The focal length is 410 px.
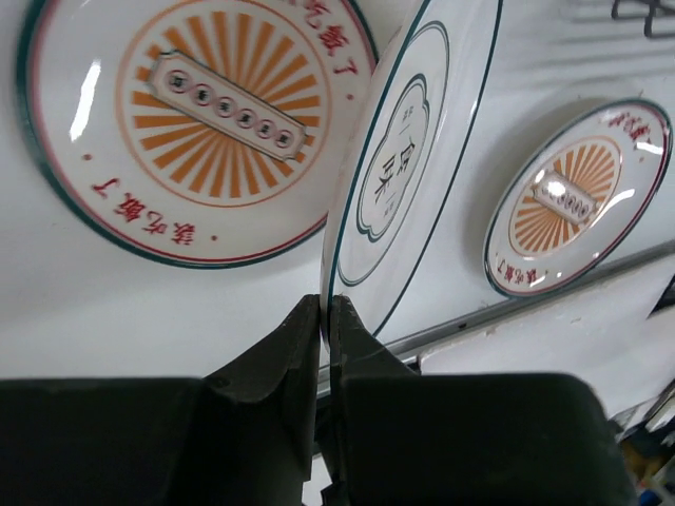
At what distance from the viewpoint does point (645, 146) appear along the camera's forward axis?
364 millimetres

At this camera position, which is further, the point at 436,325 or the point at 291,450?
the point at 436,325

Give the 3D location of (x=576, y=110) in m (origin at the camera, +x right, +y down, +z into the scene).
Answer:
(0.186, -0.117, 0.322)

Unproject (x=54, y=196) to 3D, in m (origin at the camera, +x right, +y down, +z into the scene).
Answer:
(-0.151, -0.033, 0.216)

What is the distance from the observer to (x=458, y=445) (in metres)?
0.030

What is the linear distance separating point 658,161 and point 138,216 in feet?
1.436

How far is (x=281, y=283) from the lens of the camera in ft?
1.019

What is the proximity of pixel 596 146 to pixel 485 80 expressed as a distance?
0.484ft

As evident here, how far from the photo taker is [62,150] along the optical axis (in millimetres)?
205

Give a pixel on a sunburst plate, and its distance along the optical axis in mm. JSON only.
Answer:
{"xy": [201, 116], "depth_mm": 218}

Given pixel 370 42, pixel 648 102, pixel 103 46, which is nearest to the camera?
pixel 103 46

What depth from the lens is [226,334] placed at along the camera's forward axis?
320 millimetres

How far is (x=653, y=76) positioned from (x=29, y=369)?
51.6cm

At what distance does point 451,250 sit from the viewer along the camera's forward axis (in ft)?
1.193

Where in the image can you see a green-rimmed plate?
[405, 158]

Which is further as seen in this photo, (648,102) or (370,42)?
(648,102)

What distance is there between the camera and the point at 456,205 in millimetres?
333

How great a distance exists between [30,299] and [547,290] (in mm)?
442

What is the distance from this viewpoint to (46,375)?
280mm
